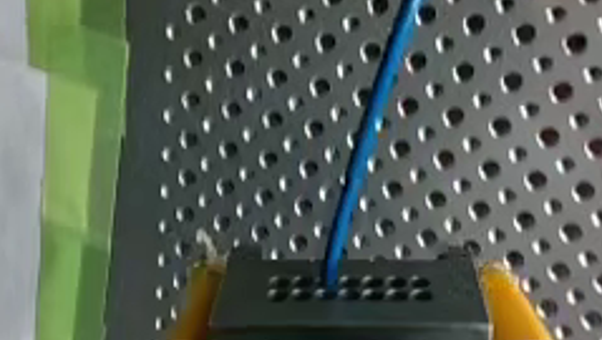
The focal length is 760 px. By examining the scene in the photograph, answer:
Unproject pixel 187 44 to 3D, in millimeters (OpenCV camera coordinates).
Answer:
(-51, -57, 346)

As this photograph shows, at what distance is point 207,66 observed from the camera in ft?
1.139

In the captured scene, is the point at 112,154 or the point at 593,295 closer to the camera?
the point at 593,295

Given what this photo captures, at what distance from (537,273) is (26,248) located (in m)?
0.271

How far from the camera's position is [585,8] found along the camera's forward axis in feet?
0.954

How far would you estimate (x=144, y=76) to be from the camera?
0.359 metres

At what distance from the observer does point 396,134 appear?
1.094 feet

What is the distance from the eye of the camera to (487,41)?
30.7 cm

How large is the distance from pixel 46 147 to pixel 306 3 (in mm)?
159

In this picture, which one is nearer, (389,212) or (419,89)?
(419,89)

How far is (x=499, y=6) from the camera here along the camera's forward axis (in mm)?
301

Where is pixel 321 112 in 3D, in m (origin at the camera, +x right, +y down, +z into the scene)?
(0.009, -0.026, 0.340)

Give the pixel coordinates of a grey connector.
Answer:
(348,303)

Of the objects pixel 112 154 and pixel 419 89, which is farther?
pixel 112 154

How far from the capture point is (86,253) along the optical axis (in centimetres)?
41.1

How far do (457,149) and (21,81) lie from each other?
0.214m

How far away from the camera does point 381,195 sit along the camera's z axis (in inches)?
13.66

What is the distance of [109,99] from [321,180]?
10.9 cm
